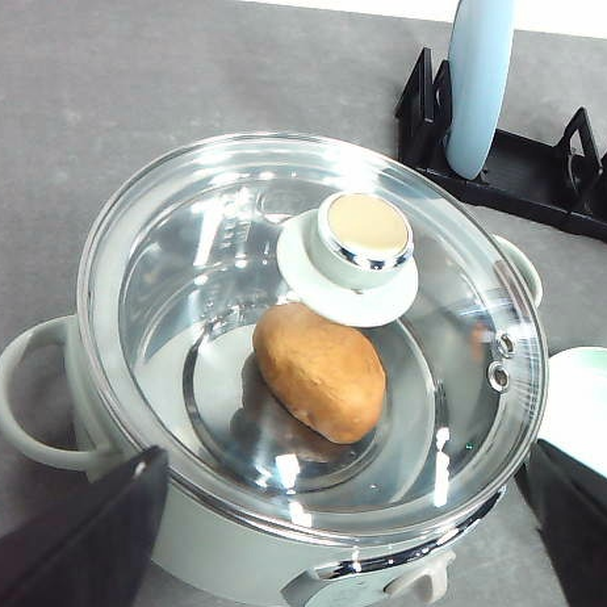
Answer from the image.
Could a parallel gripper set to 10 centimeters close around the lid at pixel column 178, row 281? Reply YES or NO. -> NO.
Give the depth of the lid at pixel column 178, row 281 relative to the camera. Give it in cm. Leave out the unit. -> 35.9
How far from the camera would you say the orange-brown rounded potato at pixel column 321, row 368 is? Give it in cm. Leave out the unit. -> 33.3
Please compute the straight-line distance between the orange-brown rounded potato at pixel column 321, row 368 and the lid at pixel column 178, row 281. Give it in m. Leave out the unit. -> 0.104
